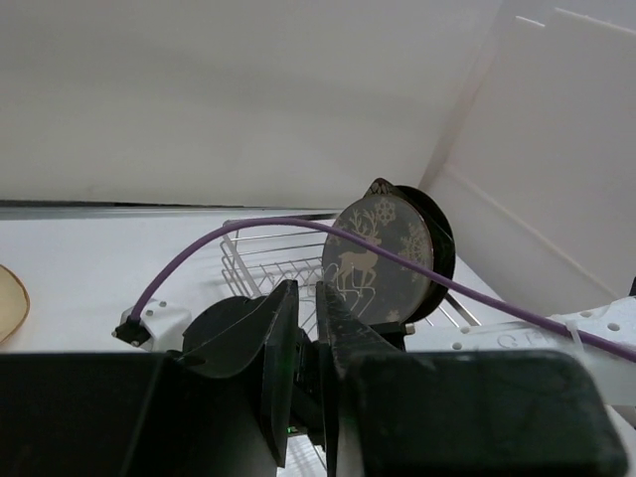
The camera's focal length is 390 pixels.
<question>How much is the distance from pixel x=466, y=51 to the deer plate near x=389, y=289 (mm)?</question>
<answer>624 millimeters</answer>
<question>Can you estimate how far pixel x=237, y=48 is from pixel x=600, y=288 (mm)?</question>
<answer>818 millimeters</answer>
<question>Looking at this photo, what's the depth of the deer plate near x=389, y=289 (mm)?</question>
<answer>581 millimeters</answer>
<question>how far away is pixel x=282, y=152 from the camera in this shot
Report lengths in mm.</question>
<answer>803 millimeters</answer>
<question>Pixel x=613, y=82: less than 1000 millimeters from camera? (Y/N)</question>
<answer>Y</answer>
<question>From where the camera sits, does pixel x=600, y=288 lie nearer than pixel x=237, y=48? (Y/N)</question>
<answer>N</answer>
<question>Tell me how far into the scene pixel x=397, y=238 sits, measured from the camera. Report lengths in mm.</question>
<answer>574 millimeters</answer>
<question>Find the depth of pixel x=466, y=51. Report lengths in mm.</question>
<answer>871 millimeters</answer>
